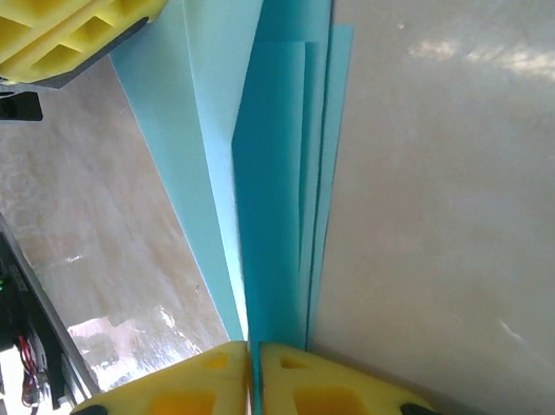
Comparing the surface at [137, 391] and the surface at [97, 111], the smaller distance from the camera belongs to the surface at [137, 391].
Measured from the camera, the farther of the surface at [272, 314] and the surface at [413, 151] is the surface at [272, 314].
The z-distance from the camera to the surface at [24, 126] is 10 inches.
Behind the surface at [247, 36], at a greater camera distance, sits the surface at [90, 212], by 4 inches.
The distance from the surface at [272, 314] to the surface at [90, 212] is 5 inches.
